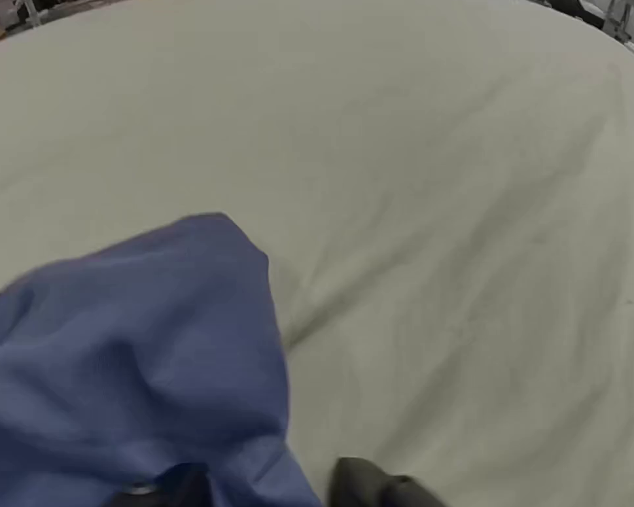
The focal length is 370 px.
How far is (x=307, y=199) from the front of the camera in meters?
0.17

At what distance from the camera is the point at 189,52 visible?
0.949 feet

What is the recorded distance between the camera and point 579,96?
0.28 meters

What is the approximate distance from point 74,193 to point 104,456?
155 mm

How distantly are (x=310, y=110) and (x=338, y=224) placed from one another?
9.6 centimetres

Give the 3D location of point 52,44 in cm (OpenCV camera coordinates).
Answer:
(-36.6, -32.1, 39.4)

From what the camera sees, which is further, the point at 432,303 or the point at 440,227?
the point at 440,227

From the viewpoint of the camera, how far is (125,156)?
0.19 metres

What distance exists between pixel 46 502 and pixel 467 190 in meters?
0.21

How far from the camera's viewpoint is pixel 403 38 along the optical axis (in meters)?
0.31

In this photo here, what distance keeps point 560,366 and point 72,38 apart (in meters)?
0.61

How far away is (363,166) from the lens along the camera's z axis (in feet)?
0.61

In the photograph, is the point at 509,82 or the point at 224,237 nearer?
the point at 224,237

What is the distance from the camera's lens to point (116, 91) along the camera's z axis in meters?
0.25

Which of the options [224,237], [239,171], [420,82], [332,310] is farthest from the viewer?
[420,82]

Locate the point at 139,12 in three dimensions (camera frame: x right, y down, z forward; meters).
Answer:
(-0.243, -0.363, 0.433)

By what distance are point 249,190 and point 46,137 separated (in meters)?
0.18

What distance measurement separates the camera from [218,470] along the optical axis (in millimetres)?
75

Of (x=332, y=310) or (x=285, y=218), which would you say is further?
(x=285, y=218)

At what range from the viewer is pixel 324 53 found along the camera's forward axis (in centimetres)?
27.9

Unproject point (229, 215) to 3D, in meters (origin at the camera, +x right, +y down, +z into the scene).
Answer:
(-0.038, -0.017, 0.163)

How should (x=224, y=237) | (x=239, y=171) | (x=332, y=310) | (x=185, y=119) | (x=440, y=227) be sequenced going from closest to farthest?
(x=224, y=237) < (x=332, y=310) < (x=440, y=227) < (x=239, y=171) < (x=185, y=119)

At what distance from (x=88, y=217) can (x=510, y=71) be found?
1.141ft
